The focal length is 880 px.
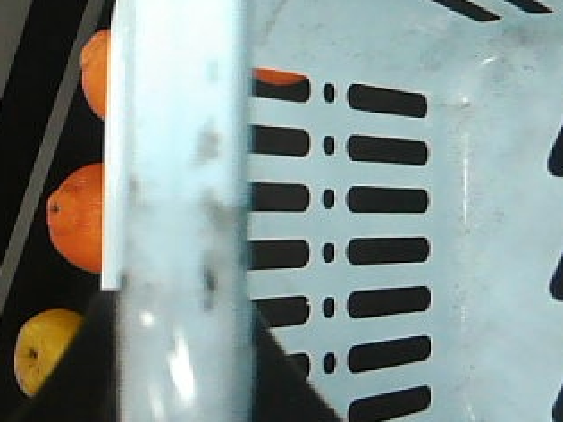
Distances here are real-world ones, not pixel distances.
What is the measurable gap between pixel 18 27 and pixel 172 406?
30.66 inches

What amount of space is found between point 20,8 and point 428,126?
0.583 m

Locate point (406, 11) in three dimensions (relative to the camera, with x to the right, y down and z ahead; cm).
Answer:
(4.0, -6.4, 28.7)

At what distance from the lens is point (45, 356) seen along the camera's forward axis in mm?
746

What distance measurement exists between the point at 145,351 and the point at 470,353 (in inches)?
10.39

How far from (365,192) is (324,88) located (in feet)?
0.131

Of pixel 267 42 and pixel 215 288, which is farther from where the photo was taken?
pixel 267 42

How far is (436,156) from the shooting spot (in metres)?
0.325

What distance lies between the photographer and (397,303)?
1.040ft

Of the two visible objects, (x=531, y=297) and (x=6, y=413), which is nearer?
(x=531, y=297)

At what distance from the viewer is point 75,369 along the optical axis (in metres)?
0.094

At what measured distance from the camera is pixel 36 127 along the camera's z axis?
0.846 meters

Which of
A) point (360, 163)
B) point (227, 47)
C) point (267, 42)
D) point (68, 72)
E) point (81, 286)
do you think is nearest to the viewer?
point (227, 47)

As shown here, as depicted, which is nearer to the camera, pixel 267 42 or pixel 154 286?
pixel 154 286

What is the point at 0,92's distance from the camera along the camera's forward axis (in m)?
0.808

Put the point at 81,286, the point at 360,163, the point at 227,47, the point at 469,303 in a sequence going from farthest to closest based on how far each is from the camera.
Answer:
the point at 81,286, the point at 469,303, the point at 360,163, the point at 227,47

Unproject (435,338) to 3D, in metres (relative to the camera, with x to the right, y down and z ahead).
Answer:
(0.053, 0.044, 0.327)

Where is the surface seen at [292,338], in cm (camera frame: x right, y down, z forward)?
(0.3, 4.0, 28.7)

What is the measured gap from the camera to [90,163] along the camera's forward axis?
779 mm

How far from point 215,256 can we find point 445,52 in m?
0.251

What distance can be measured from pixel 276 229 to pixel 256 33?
0.063 metres

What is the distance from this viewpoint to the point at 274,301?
28.3 centimetres

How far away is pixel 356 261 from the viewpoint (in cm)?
30.5
